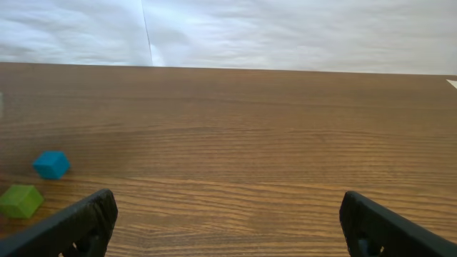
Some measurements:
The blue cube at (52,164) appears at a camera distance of 30.2 cm.
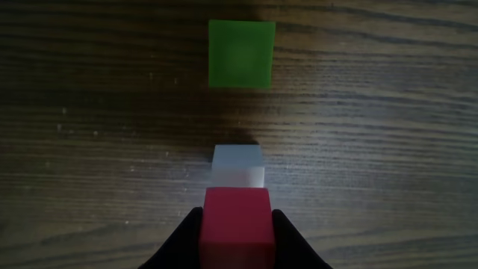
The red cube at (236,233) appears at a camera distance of 7.9 cm.
